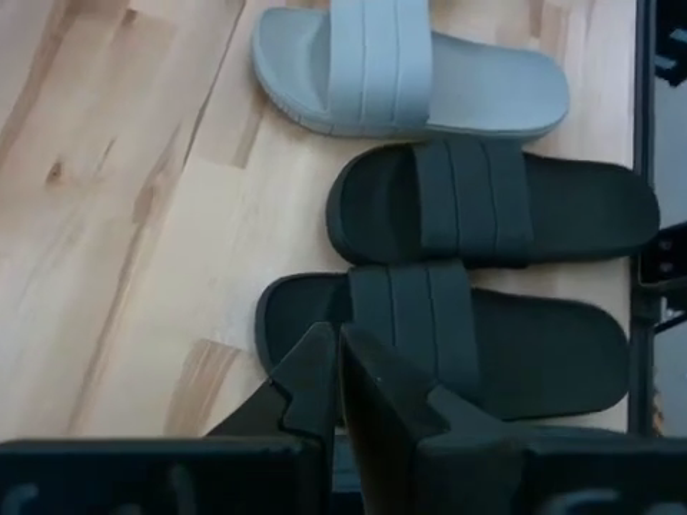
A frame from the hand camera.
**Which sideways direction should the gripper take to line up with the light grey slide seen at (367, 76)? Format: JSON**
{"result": "right"}

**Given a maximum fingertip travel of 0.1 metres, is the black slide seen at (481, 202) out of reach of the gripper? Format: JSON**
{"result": true}

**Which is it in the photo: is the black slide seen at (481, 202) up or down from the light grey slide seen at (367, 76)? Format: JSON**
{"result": "down"}

